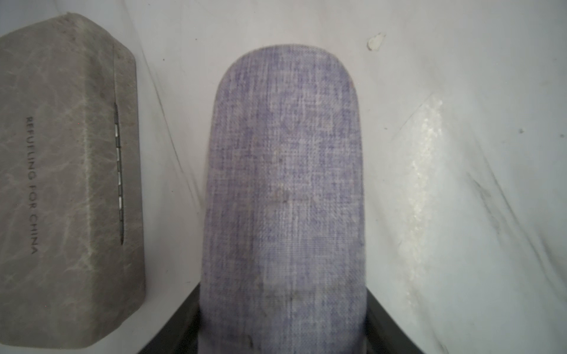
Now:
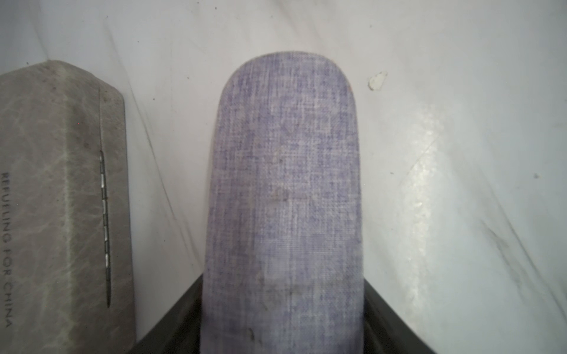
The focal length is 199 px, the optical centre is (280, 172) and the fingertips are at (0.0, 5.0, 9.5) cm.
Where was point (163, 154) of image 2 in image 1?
[171, 111]
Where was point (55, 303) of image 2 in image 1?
[76, 231]
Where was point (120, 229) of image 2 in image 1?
[131, 177]
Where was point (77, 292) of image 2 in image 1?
[95, 224]
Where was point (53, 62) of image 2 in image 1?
[72, 15]
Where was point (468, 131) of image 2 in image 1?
[459, 89]
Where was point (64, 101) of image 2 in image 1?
[83, 51]
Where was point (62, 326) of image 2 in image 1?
[83, 251]
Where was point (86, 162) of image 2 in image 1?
[102, 111]
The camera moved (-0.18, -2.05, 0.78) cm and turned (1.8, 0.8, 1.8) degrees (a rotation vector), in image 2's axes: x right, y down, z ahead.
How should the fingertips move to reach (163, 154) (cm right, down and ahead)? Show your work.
Same point in image 1: (171, 111)
Lens distortion: small
With the camera's turn undone = (171, 111) rotated by (-1.8, -0.8, -1.8) degrees = (167, 121)
Shift in y = 121 - 154 = -33 px
Pixels from centre = 121 - 172 = -51 px
Depth = (focal length × move down - pixels from centre × move ahead) / shift = (199 × (-2.05) - (-51) × 0.78) / (-33) = (-407.95 - (-39.78)) / (-33) = -368.17 / (-33) = 11.2 cm
Right of the camera = (x - centre x) × depth / focal length = (163 - 280) × 11.2 / 199 = -6.6 cm
Down from the camera = (y - centre y) × depth / focal length = (154 - 172) × 11.2 / 199 = -1.0 cm
From the fingertips = (right, down, depth) - fingertips = (-6.6, -1.0, 11.2) - (0.0, 5.0, 9.5) = (-6.6, -6.0, 1.7) cm
Would closing now pinch that exact spot? no
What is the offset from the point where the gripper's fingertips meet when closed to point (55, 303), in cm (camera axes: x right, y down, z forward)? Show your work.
Same point in image 1: (76, 231)
Lens distortion: small
With the camera's turn undone = (76, 231) rotated by (-1.8, -0.8, -1.8) degrees = (70, 245)
Shift in y = 245 - 303 = -58 px
Pixels from centre = 245 - 172 = 73 px
Depth = (focal length × move down - pixels from centre × move ahead) / shift = (199 × (-2.05) - 73 × 0.78) / (-58) = (-407.95 - 56.94) / (-58) = -464.89 / (-58) = 8.0 cm
Right of the camera ≈ -9.1 cm
Down from the camera ≈ 5.0 cm
From the fingertips = (right, down, depth) - fingertips = (-9.1, 5.0, 8.0) - (0.0, 5.0, 9.5) = (-9.1, 0.0, -1.5) cm
Would closing now pinch that exact spot? no
